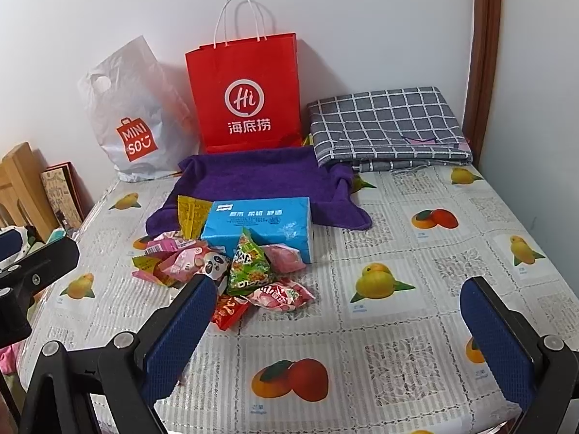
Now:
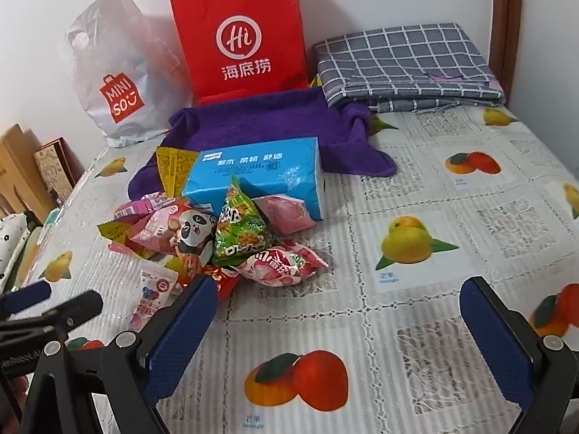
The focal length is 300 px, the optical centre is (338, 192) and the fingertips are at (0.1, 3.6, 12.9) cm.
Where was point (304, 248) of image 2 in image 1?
[297, 285]
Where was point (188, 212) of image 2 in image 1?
[210, 254]
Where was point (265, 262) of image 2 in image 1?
[268, 294]
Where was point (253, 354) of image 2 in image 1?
[258, 361]
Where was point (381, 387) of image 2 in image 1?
[351, 385]
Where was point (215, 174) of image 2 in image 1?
[228, 223]
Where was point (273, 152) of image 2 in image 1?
[274, 208]
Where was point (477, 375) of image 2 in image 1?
[424, 380]
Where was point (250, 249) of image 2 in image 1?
[257, 284]
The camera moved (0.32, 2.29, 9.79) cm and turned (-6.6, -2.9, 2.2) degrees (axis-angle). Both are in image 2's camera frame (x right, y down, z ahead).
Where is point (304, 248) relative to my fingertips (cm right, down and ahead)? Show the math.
Same point in image 1: (297, 285)
Lens distortion: too large to triangulate
Estimated depth: about 28.3 cm
Right of the camera = (x - centre x) * depth / focal length = (304 - 338) * 28.3 / 300 = -3.2 cm
Down from the camera = (y - centre y) * depth / focal length = (248 - 192) * 28.3 / 300 = 5.3 cm
Offset = (right, down, depth) - fingertips = (-3.2, 5.3, 28.3) - (0.1, 3.6, 12.9) = (-3.3, 1.7, 15.4) cm
Would closing now pinch that exact spot? no
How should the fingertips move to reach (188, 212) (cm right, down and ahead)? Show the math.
Same point in image 1: (210, 254)
Lens distortion: significant, but it mostly cancels in the depth
With the camera's turn undone = (210, 254) rotated by (6.6, 2.9, -2.2) degrees = (231, 222)
Disparity in x = 231 - 188 = 43 px
Pixels from centre = 231 - 338 = -107 px
Depth = (focal length * move right - pixels from centre * move ahead) / disparity = (300 * 0.32 - (-107) * 9.79) / 43 = (96 - (-1047.53)) / 43 = 1143.53 / 43 = 26.6 cm
Right of the camera: about -14.6 cm
Down from the camera: about 2.0 cm
Offset = (right, down, depth) - fingertips = (-14.6, 2.0, 26.6) - (0.1, 3.6, 12.9) = (-14.7, -1.6, 13.7) cm
Would closing now pinch that exact spot? no
